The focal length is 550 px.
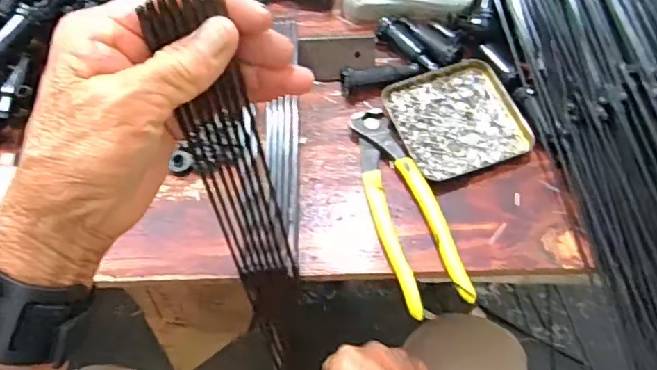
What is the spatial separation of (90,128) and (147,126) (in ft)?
0.069

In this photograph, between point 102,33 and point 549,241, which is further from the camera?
point 549,241

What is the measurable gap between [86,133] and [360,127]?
0.845 feet

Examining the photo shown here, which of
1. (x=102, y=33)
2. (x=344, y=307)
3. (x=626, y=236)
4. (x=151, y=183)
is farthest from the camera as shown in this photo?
(x=344, y=307)

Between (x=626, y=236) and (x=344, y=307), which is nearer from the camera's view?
(x=626, y=236)

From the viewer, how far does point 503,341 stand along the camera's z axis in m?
0.574

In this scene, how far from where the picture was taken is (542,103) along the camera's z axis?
433 millimetres

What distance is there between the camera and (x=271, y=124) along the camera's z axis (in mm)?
442

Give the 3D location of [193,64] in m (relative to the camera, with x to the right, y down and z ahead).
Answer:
(-0.057, -0.051, 0.234)

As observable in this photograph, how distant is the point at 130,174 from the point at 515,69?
1.085 feet

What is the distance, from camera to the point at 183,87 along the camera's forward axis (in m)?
0.234

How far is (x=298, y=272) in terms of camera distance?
15.90 inches

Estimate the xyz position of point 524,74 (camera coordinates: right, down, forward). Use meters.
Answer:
(0.156, -0.088, 0.442)

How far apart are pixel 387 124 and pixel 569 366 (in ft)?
2.660

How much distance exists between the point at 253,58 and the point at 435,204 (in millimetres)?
202

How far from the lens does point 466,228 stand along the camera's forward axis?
1.340ft

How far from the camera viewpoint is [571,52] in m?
0.427

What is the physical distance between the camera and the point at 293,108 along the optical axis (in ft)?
1.448

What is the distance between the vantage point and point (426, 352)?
567 millimetres

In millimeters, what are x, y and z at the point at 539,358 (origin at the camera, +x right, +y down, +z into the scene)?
(403, 332, 1059)

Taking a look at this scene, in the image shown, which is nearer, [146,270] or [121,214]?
[121,214]

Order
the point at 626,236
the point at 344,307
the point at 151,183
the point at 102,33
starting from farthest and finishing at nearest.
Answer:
the point at 344,307, the point at 626,236, the point at 151,183, the point at 102,33
